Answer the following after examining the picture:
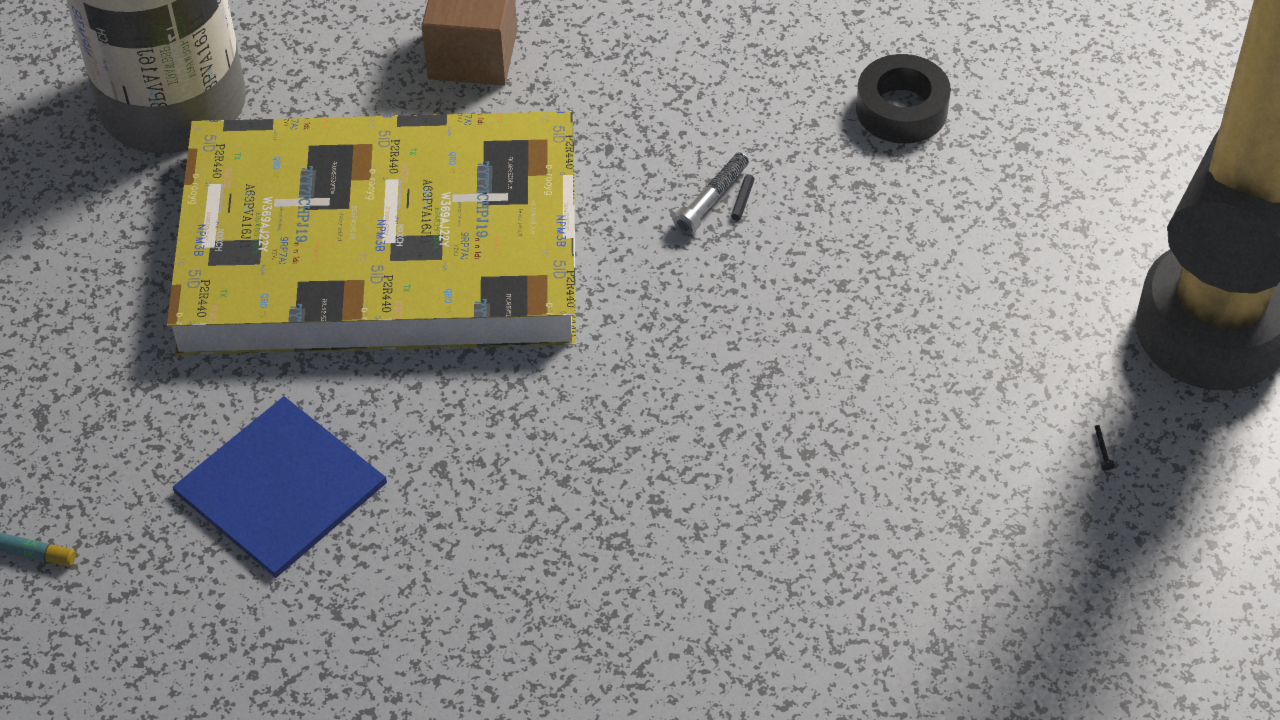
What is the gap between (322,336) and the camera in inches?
50.82

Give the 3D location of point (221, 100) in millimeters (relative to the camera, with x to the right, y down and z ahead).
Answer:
(-244, -151, 1380)

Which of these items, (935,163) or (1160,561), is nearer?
(1160,561)

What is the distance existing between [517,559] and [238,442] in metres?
0.166

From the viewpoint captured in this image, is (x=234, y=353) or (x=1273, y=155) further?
(x=234, y=353)

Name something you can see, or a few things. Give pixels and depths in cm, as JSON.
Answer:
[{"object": "bolt", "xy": [709, 195], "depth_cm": 134.8}]

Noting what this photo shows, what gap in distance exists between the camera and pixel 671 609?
1.197m

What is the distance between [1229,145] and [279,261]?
0.510 m

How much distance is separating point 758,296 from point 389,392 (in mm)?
212

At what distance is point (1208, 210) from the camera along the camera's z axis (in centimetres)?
118.0

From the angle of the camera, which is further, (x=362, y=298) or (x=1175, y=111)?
(x=1175, y=111)

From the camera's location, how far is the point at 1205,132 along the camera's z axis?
1.388 meters

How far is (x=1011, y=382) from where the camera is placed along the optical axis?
128.1 cm

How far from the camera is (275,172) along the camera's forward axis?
1343 mm

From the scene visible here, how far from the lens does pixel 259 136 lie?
135.9 cm

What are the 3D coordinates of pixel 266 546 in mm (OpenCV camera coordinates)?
(-192, 96, 1216)

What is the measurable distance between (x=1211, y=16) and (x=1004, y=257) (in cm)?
23.8

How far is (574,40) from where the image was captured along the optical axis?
4.724 ft
